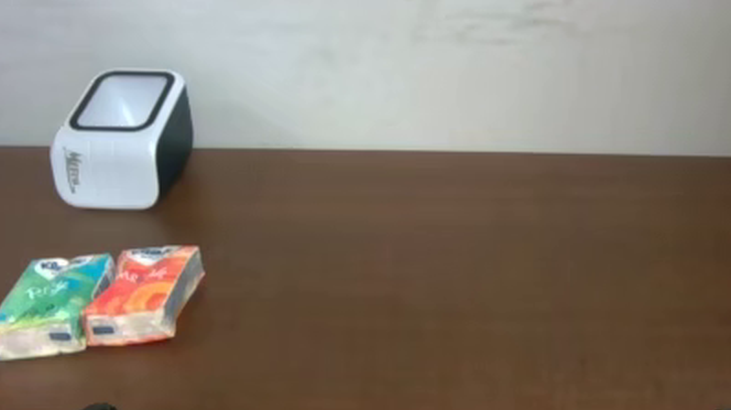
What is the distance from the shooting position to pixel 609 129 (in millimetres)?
610

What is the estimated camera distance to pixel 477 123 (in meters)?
0.619

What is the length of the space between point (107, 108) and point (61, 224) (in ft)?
0.352

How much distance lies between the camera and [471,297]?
406mm

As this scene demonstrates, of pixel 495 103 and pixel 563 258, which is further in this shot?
pixel 495 103

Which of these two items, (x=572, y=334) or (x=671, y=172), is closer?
(x=572, y=334)

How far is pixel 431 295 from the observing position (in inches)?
16.11

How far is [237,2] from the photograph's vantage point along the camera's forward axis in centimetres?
58.1

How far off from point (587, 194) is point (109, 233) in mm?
415

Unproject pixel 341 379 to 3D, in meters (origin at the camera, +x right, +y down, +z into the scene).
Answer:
(-0.013, 0.101, 0.341)

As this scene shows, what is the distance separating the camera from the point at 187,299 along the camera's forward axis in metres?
0.415

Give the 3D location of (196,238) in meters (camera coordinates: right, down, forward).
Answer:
(-0.133, 0.027, 0.484)

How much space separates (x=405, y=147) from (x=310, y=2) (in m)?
0.174

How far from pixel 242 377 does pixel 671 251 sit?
0.332 metres

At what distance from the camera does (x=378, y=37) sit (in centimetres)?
58.5

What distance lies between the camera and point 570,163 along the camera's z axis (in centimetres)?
60.0

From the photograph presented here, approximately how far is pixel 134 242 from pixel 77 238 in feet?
0.158

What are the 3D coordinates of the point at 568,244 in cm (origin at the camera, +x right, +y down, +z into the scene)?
(16.2, 3.1, 46.2)

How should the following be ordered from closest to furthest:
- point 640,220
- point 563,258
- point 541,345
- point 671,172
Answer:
point 541,345 → point 563,258 → point 640,220 → point 671,172

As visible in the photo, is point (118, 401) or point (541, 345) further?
point (541, 345)

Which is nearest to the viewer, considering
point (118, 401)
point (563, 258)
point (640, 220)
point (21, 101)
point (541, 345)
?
point (118, 401)

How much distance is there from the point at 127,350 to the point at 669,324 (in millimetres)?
343

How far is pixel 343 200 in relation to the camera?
1.761 ft
